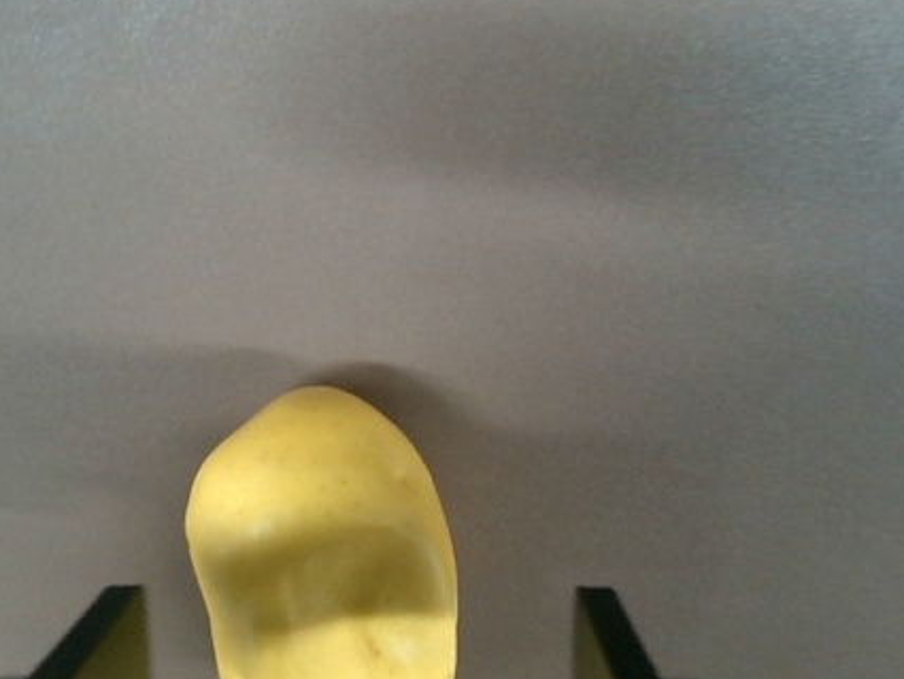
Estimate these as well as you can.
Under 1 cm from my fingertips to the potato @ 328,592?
No.

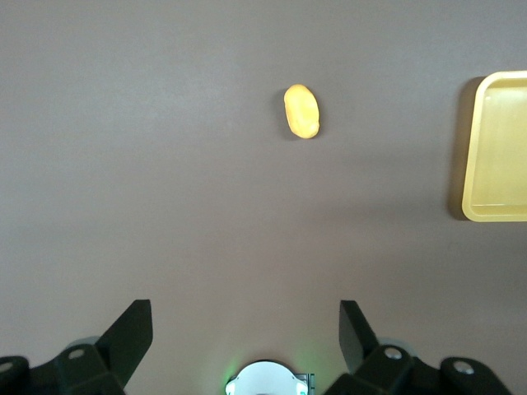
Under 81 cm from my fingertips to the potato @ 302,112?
Yes.

